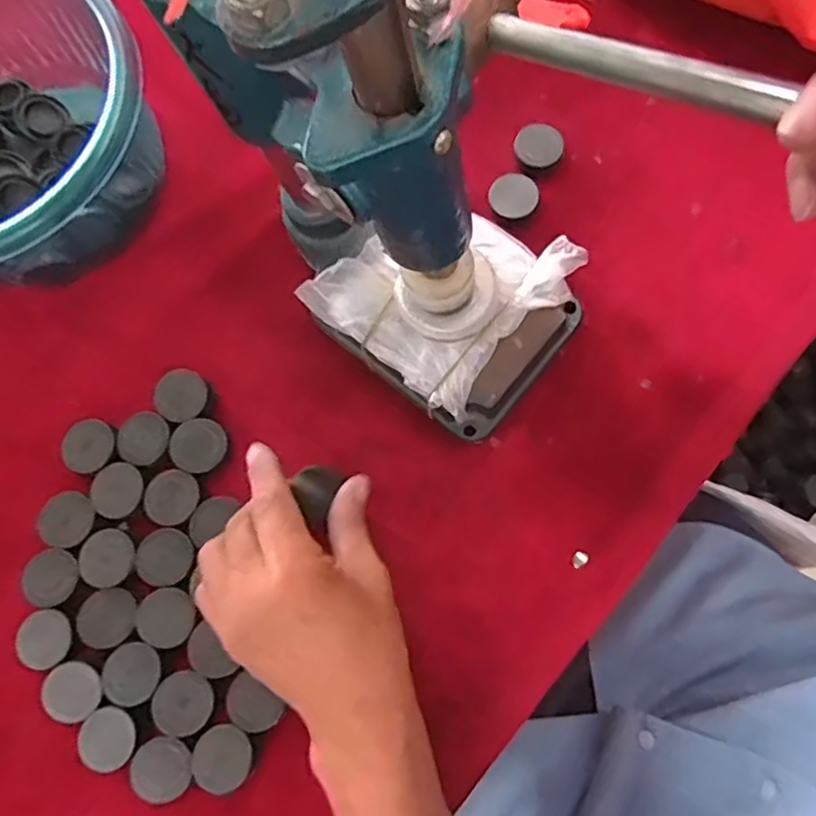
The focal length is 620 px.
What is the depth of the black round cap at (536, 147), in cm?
42.2
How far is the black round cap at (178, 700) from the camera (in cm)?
34.2
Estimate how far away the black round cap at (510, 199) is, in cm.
41.5
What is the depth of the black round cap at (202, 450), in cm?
37.9
